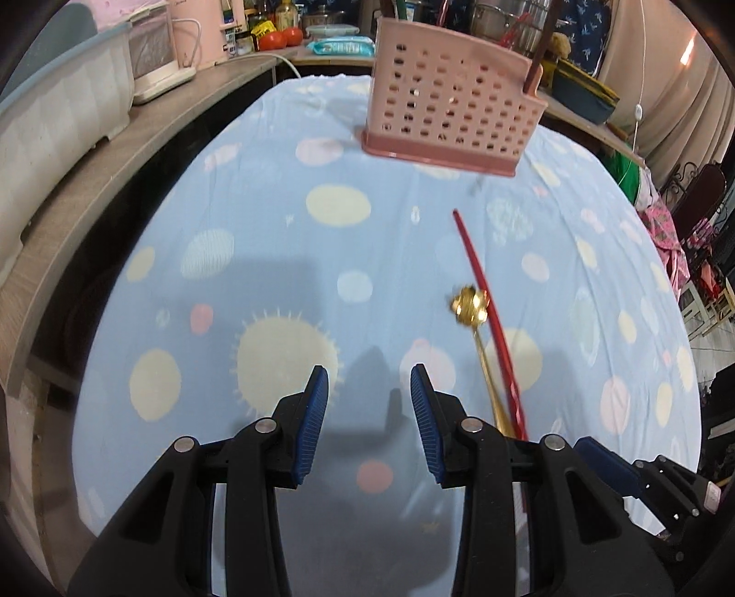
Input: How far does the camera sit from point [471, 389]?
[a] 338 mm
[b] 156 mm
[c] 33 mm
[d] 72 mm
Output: b
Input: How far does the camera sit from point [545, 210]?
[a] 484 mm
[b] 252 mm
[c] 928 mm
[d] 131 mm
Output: b
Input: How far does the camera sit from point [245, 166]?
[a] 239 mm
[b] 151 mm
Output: a
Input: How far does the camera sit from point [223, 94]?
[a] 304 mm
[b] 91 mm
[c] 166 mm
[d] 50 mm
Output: a
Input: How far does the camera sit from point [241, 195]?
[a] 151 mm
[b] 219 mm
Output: b
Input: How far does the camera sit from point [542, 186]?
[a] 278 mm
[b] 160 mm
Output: a
